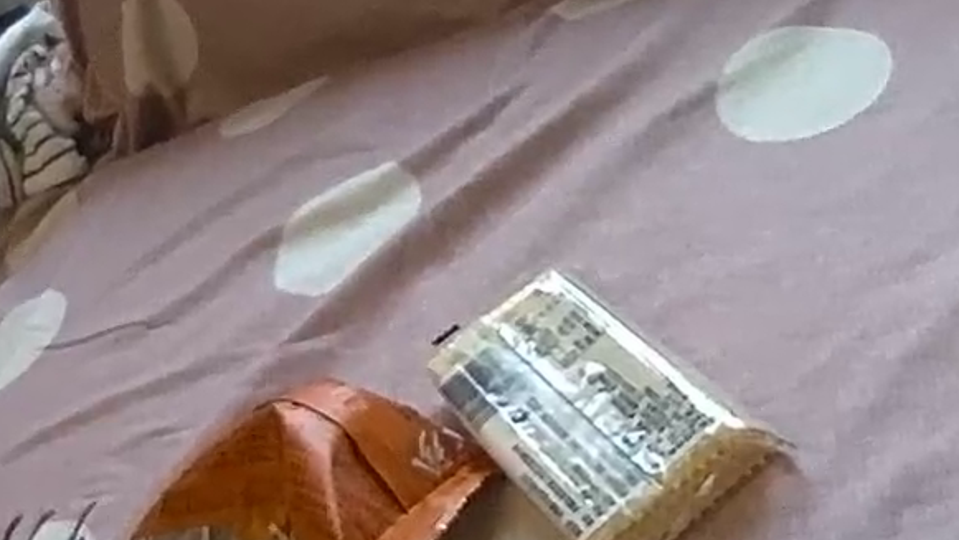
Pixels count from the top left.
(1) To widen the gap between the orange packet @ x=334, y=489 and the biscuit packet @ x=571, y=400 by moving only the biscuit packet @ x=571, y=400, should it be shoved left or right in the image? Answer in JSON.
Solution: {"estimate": "right"}
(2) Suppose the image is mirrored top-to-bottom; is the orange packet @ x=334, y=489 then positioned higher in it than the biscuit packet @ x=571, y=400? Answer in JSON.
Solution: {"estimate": "yes"}
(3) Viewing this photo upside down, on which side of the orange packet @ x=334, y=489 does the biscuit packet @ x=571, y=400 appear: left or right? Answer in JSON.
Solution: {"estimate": "left"}
